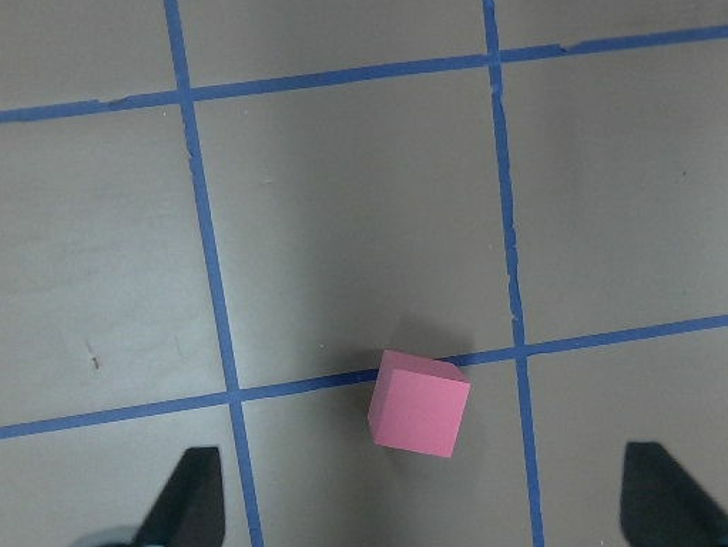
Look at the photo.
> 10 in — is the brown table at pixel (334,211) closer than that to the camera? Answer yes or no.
no
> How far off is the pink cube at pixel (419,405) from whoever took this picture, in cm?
Approximately 48.2 cm.
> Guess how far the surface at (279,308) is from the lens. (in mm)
526 mm.
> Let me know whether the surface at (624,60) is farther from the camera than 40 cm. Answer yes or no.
yes
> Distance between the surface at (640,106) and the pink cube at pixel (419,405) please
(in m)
Best guess: 0.297 m.
